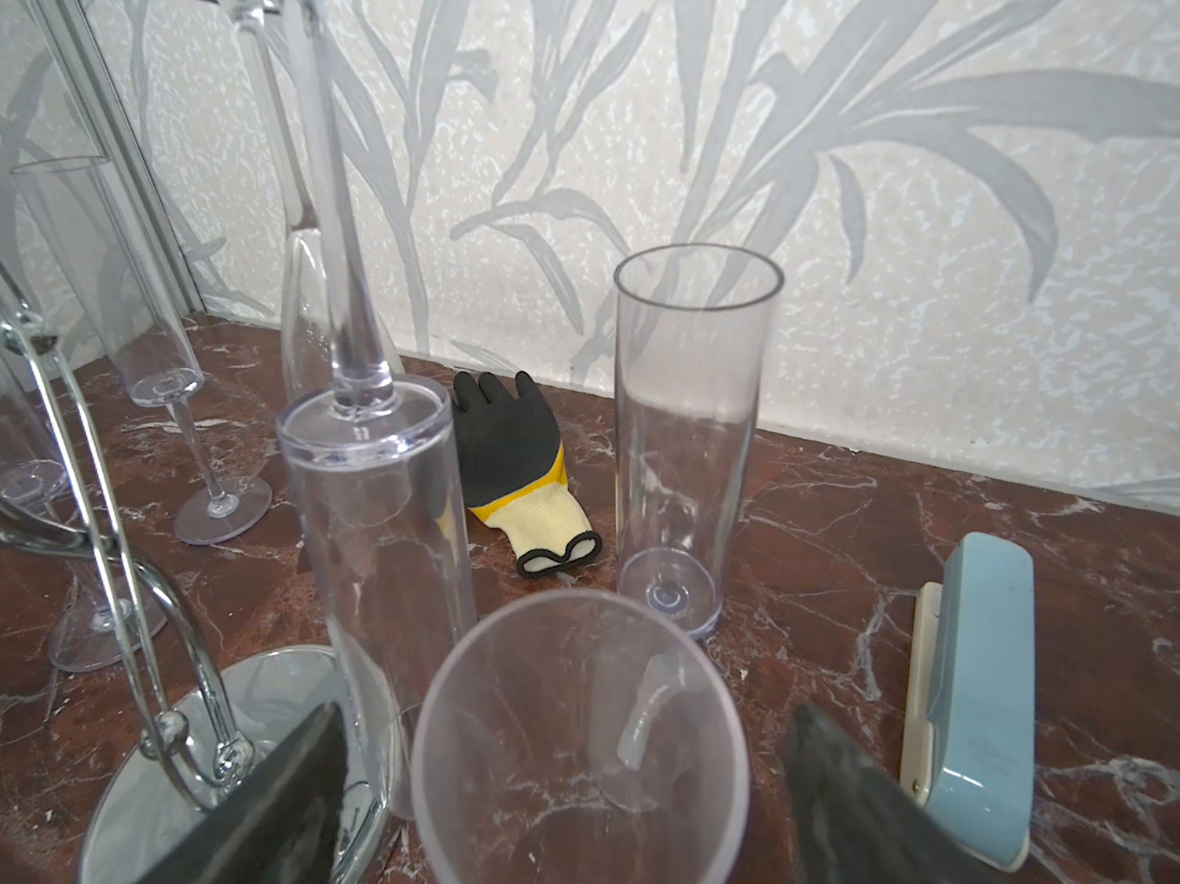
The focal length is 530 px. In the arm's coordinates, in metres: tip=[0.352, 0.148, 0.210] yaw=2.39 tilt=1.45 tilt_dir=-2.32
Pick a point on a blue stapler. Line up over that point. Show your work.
Blue stapler: at (968, 725)
Going straight down, the gripper lands: below the picture
Error right in the picture ≈ 0.184 m
Error up in the picture ≈ 0.076 m
Picture right, in the arm's axes = (cos(yaw), sin(yaw)) = (cos(2.39), sin(2.39)) = (-0.731, 0.683)
Picture up, in the arm's axes = (-sin(yaw), cos(yaw)) = (-0.683, -0.731)
Move = error right * picture right + error up * picture up = 0.184 * (-0.731, 0.683) + 0.076 * (-0.683, -0.731) = (-0.186, 0.070) m
New position = tip + move = (0.352, 0.148) + (-0.186, 0.070) = (0.166, 0.218) m
Length of the move = sqrt((-0.186)^2 + 0.070^2) = 0.199 m
Lined up already (within 0.02 m)? 0.199 >= 0.02, so no
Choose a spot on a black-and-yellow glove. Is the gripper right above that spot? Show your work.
Black-and-yellow glove: at (518, 496)
Going straight down, the gripper lands: below the picture
Error right in the picture ≈ -0.034 m
Error up in the picture ≈ 0.262 m
Picture right, in the arm's axes = (cos(yaw), sin(yaw)) = (cos(2.39), sin(2.39)) = (-0.731, 0.683)
Picture up, in the arm's axes = (-sin(yaw), cos(yaw)) = (-0.683, -0.731)
Move = error right * picture right + error up * picture up = -0.034 * (-0.731, 0.683) + 0.262 * (-0.683, -0.731) = (-0.154, -0.215) m
New position = tip + move = (0.352, 0.148) + (-0.154, -0.215) = (0.198, -0.067) m
Length of the move = sqrt((-0.154)^2 + (-0.215)^2) = 0.264 m
Lined up (within 0.02 m)? 0.264 >= 0.02, so no
